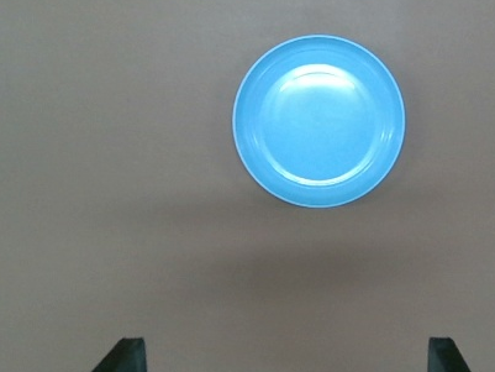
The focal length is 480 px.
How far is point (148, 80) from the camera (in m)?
0.56
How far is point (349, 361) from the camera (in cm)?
62.5
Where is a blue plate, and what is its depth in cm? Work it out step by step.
Position in the image: (319, 113)
Opposite edges: (319, 35), (319, 207)
Size in the image = 207 − 35 = 172 px
Real size ≈ 20.0 cm
Depth = focal length × real size ÷ size in the image = 480 × 20.0 ÷ 172 = 55.8 cm
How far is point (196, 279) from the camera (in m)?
0.60
